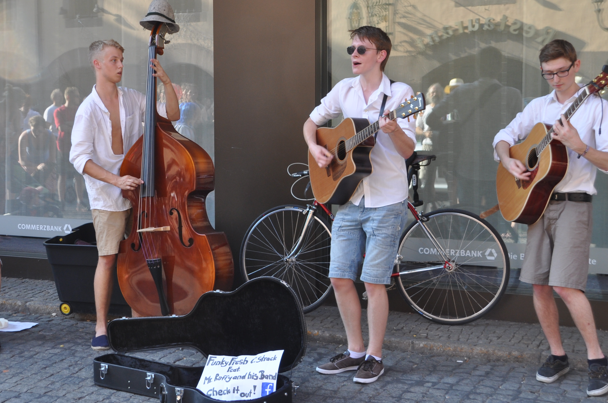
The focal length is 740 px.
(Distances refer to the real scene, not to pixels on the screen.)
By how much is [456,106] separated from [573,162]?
1894mm

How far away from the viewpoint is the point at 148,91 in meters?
4.60

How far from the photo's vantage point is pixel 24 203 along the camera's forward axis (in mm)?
7262

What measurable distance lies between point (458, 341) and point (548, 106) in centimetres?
166

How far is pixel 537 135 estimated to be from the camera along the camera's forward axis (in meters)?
4.07

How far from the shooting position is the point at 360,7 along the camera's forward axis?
578 cm

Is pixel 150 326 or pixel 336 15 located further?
pixel 336 15

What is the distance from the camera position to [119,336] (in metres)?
4.36

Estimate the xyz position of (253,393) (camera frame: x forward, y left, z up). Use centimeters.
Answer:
(364, 25, -94)

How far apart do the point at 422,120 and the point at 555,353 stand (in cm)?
230

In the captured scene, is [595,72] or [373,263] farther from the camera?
[595,72]

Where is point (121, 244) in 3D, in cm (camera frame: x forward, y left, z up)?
(487, 122, -28)

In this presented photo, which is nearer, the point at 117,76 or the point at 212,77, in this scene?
the point at 117,76

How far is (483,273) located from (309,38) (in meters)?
2.16

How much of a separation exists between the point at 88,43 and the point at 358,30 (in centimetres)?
377

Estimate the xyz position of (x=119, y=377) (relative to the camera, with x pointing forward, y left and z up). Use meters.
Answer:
(4.04, 1.02, -0.97)

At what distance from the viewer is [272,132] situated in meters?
5.66

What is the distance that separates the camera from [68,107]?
7.11 m

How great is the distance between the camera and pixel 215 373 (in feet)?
12.3

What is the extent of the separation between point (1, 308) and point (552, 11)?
16.0 ft

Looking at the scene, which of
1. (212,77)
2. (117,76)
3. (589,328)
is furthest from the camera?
(212,77)

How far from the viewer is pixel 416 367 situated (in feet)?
14.9

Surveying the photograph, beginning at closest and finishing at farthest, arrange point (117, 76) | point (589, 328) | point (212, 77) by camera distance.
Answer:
point (589, 328)
point (117, 76)
point (212, 77)
